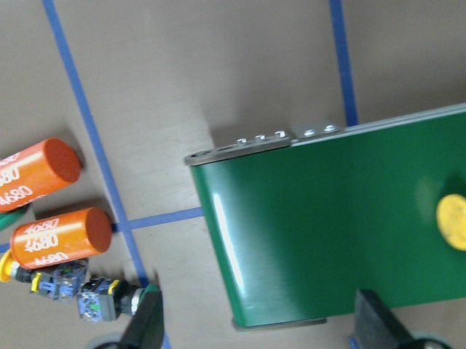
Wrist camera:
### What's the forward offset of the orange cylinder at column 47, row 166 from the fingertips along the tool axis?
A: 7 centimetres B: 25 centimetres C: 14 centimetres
C: 14 centimetres

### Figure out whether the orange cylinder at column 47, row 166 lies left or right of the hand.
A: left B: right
A: left

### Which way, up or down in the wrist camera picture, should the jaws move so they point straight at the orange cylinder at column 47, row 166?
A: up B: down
A: up

